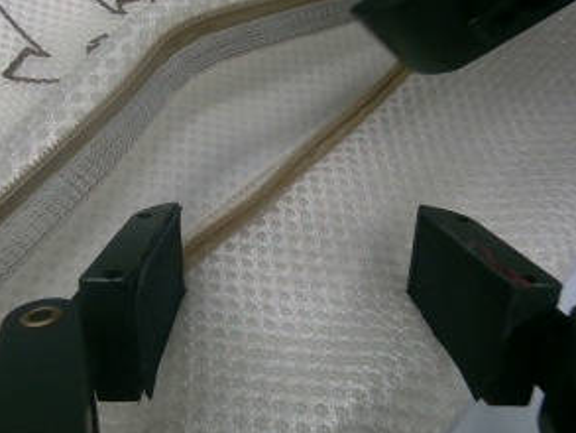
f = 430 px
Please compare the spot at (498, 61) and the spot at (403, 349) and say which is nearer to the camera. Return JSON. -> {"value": "spot at (403, 349)"}
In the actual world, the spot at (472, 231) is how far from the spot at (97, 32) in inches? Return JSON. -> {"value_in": 5.7}
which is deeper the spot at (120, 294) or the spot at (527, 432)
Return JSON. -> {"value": "spot at (527, 432)"}
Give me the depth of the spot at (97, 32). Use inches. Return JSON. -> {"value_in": 6.0}
